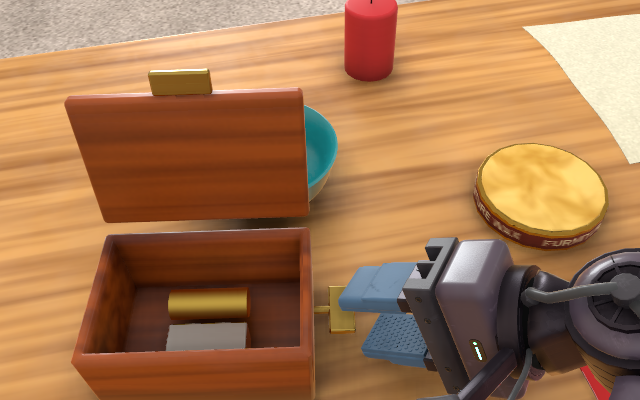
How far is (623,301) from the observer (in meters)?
0.288

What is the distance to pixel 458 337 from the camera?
356mm

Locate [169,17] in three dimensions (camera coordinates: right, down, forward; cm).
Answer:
(-57.3, -69.5, 220.7)

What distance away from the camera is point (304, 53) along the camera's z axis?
73.5 centimetres

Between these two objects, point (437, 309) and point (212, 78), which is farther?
point (212, 78)

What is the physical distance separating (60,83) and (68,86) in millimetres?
13

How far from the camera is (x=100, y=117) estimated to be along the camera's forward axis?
0.390m

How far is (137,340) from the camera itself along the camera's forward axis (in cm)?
46.5

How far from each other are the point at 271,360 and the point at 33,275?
26.5cm

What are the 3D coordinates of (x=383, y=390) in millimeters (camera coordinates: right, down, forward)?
(48, 145, 440)

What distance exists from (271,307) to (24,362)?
201mm

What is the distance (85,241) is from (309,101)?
0.288m

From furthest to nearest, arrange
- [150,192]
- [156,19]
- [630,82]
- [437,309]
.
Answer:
[156,19] > [630,82] > [150,192] > [437,309]

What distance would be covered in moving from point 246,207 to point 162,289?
0.392 ft

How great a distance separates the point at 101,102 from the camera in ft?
1.261

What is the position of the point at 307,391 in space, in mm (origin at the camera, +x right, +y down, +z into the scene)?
(-9, 139, 421)

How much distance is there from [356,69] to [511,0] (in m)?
0.282

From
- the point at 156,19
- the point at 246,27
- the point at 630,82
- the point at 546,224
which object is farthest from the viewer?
the point at 156,19

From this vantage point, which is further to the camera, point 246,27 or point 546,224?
point 246,27

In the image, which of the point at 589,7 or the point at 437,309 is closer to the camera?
the point at 437,309

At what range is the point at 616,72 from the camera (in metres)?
0.691

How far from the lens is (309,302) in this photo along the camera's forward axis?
1.338ft

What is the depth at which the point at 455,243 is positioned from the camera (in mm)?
378
